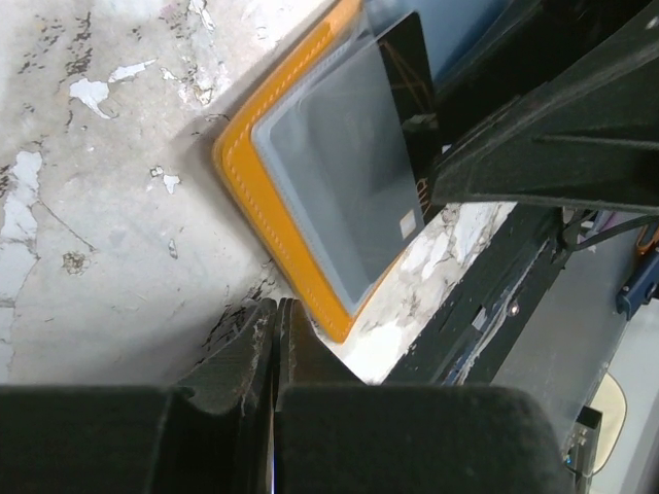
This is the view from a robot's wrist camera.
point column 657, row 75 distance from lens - 13.3cm.
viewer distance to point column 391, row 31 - 14.3cm.
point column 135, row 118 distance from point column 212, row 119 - 2.1cm.
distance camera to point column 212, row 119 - 11.8cm.
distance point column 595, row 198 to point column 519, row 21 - 6.5cm.
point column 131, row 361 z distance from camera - 11.7cm.
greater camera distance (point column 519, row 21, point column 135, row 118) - Point column 519, row 21.
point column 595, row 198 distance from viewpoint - 15.3cm.
